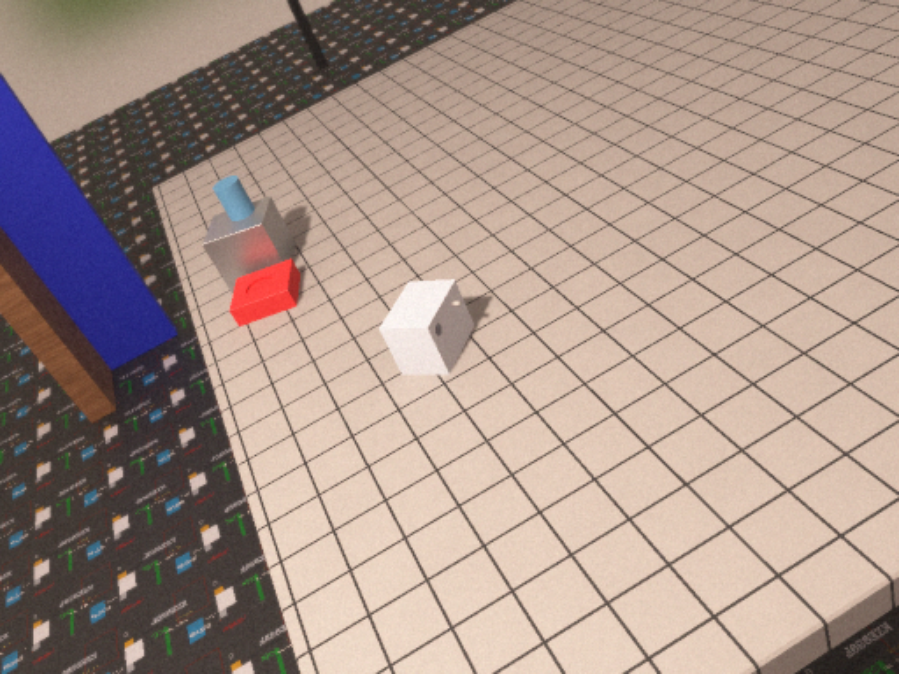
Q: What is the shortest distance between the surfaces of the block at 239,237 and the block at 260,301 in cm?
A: 1
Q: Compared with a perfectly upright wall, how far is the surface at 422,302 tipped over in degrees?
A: 90
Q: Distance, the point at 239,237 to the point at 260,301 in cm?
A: 9
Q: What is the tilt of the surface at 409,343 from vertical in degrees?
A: 0
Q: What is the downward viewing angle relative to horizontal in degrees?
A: 35
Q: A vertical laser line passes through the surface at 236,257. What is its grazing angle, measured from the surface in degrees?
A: 0
